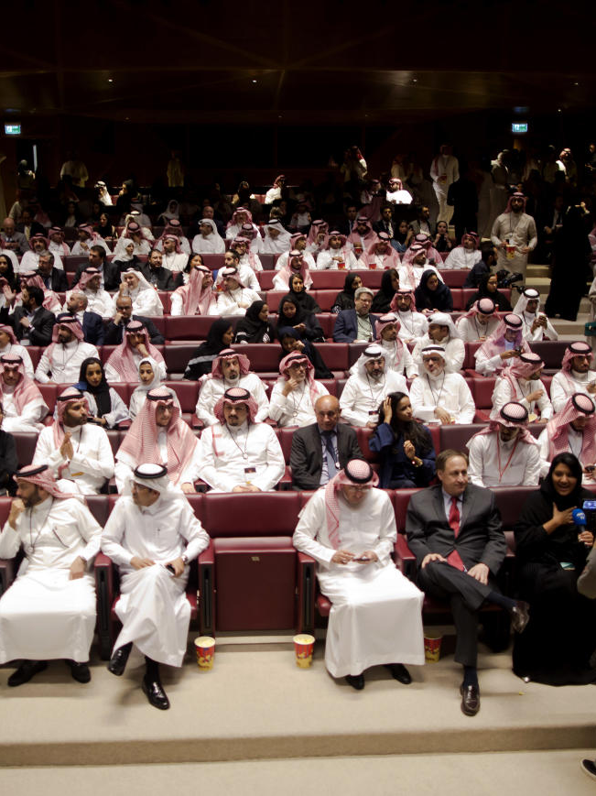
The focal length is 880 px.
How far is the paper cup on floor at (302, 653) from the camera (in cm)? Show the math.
Endpoints: (304, 633), (304, 668)
Actual size ~ 18.4 cm
Size in pixels = 668 - 633 = 35 px
Distance from the camera = focal length * actual size / size in pixels = 880 * 18.4 / 35 = 462.6 cm
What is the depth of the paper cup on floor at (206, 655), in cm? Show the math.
Endpoints: (204, 636), (204, 670)
Actual size ~ 18.0 cm
Size in pixels = 670 - 636 = 34 px
Distance from the camera = focal length * actual size / size in pixels = 880 * 18.0 / 34 = 465.9 cm
